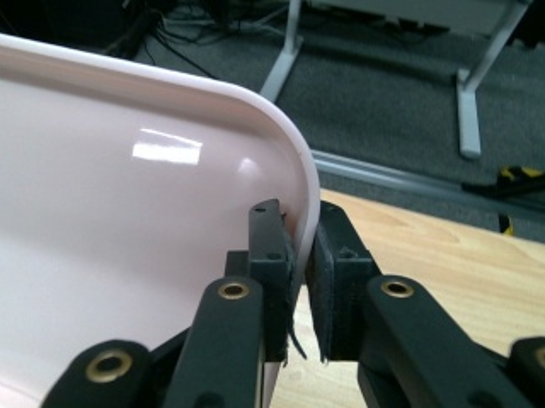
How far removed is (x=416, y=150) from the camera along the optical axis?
1329mm

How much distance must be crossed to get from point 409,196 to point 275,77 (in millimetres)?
687

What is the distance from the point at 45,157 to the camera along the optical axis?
16.2 centimetres

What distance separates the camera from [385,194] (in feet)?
3.993

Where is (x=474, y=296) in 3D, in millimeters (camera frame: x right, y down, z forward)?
(176, 81, 326)

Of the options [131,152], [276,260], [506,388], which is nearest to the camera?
[506,388]

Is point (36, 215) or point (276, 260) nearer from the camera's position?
point (276, 260)

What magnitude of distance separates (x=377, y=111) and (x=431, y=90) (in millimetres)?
288

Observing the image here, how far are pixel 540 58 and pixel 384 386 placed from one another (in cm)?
217.2

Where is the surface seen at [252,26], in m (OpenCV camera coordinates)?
(-0.092, -0.829, 1.717)

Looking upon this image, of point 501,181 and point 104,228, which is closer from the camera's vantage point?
point 104,228

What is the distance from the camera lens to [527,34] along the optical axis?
173.7cm

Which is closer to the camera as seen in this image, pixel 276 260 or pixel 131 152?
pixel 276 260

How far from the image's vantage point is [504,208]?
120.1 cm

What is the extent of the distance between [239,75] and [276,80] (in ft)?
0.549

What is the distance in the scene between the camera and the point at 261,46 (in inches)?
64.06

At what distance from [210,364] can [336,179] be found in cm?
121.0

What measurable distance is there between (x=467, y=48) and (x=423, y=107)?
52.7 centimetres

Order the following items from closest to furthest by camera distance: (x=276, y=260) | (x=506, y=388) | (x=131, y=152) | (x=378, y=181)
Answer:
(x=506, y=388)
(x=276, y=260)
(x=131, y=152)
(x=378, y=181)

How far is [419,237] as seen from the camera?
1.175ft

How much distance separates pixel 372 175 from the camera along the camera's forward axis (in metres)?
1.240

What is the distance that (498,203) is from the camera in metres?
1.210

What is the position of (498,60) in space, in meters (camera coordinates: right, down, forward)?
(1.020, -0.651, 1.688)
